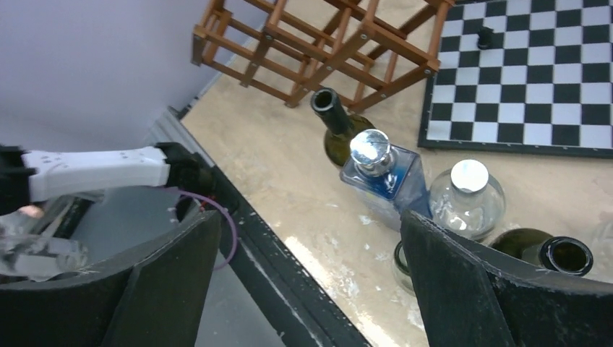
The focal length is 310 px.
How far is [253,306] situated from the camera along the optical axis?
1.920 feet

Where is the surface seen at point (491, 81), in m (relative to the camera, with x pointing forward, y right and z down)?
(0.533, 0.308, -0.165)

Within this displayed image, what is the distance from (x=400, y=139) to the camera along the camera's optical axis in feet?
1.922

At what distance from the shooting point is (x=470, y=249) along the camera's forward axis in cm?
8.7

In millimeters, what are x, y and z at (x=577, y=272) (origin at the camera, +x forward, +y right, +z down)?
(202, 173, 62)

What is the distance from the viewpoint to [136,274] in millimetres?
85

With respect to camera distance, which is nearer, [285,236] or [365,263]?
[365,263]

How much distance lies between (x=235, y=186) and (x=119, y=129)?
1.216 ft

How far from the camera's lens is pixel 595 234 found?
0.432 metres

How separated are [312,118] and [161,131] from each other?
1.439ft

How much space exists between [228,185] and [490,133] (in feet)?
1.710

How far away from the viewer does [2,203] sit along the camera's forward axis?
409 millimetres

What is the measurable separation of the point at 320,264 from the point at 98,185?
1.296 feet

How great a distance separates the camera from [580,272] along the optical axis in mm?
201

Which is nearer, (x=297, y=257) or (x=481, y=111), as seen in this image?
(x=481, y=111)

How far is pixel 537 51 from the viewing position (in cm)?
51.9

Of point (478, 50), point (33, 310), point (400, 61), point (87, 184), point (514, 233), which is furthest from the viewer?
point (400, 61)

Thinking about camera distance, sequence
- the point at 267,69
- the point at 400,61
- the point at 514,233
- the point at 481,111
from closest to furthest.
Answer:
the point at 514,233 < the point at 481,111 < the point at 400,61 < the point at 267,69

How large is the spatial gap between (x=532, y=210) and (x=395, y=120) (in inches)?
10.62

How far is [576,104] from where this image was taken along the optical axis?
1.553 ft

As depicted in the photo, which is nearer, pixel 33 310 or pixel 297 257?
pixel 33 310

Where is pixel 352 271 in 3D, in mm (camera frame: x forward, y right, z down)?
(545, 70, 162)

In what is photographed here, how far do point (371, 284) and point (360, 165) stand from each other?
32.9 cm
